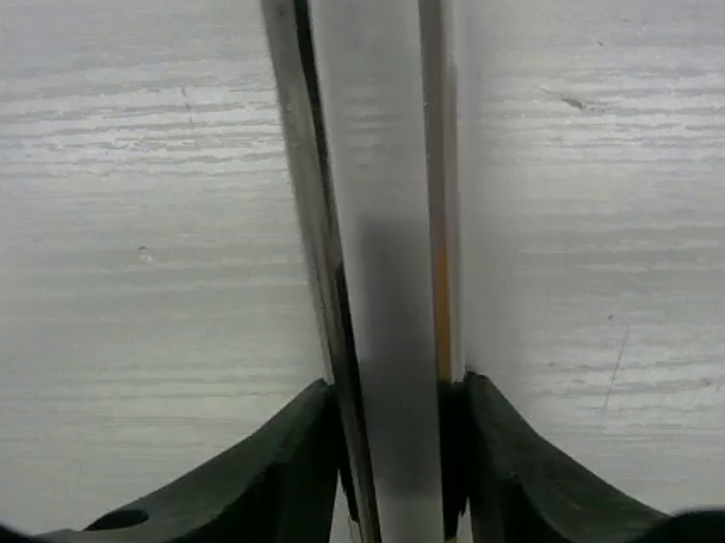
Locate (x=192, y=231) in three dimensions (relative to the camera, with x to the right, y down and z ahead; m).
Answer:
(-0.035, -0.008, 0.144)

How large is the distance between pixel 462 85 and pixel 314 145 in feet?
0.104

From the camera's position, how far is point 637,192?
0.134 metres

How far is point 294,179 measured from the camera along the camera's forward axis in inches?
5.49

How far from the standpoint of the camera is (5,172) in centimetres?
14.5

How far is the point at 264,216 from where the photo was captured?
0.142 m

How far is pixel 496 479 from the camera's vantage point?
8.7 centimetres

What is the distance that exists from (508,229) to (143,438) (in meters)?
0.094

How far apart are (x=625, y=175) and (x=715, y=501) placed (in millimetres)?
80

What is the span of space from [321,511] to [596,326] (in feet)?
0.227

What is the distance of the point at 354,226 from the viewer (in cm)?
14.0

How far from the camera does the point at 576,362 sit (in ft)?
0.468

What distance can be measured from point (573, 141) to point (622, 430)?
6.5 centimetres

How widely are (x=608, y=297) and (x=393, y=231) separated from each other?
0.048m

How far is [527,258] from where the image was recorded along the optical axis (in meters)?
0.139

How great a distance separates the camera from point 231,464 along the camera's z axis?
0.316ft

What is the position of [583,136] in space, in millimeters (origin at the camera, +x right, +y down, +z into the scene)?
(44, -27, 132)

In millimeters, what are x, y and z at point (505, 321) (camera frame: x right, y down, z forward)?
(31, 11, 142)
